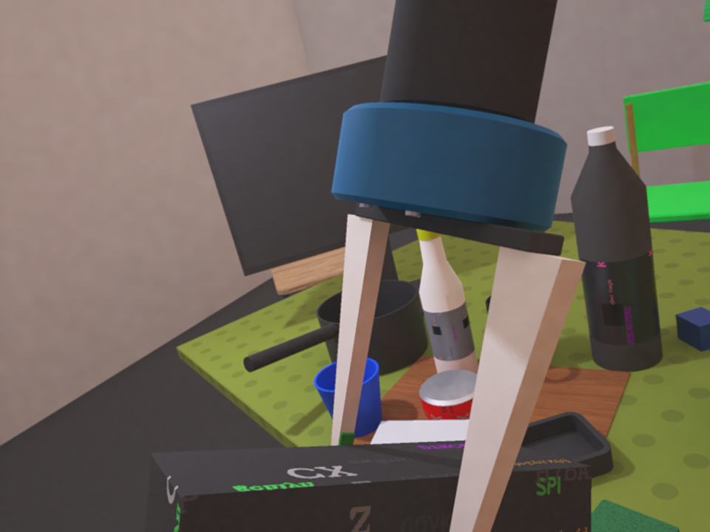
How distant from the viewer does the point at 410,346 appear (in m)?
0.935

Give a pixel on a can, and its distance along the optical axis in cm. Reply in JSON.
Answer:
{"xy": [448, 395], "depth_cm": 76.3}

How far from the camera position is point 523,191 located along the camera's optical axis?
0.181 meters

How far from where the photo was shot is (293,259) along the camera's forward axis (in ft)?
3.661

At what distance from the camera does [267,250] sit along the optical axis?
110.0 cm

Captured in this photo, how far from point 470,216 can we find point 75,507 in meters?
2.397

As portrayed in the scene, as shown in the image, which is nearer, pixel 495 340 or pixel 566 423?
pixel 495 340

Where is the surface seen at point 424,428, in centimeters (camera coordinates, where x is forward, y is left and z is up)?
(72.9, -8.5, -19.8)

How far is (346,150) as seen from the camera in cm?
19.8

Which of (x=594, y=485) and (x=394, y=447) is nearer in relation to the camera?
(x=394, y=447)

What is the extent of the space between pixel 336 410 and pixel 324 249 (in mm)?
862

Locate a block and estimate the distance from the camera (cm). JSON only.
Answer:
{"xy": [694, 328], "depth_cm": 78.5}

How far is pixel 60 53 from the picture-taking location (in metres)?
3.050

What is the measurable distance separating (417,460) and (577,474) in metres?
0.065

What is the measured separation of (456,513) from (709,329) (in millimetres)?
732

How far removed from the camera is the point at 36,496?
7.478 ft

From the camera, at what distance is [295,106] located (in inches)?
41.22

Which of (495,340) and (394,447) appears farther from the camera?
(394,447)

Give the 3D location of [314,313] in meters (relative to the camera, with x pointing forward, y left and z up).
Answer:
(1.256, 0.084, -0.100)
